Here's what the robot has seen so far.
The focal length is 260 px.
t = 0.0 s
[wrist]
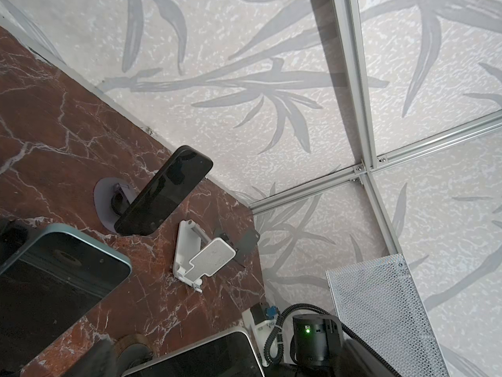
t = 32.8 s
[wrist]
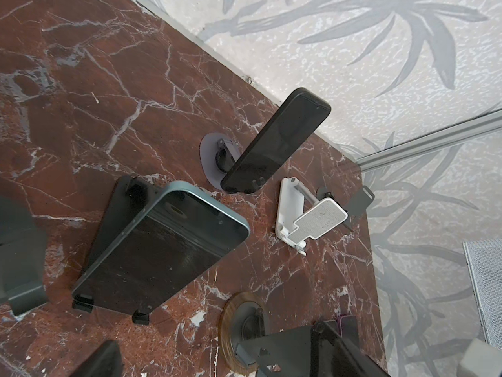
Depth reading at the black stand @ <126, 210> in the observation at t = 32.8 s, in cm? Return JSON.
{"answer_cm": 26.4}
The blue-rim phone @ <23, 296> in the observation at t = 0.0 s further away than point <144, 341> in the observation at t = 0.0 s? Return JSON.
{"answer": false}
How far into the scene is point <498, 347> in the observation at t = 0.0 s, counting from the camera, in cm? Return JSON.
{"answer_cm": 59.2}
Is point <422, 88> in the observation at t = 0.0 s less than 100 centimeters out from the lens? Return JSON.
{"answer": true}
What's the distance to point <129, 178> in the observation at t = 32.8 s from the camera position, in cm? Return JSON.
{"answer_cm": 27.4}
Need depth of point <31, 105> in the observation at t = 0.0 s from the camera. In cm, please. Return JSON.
{"answer_cm": 31.4}
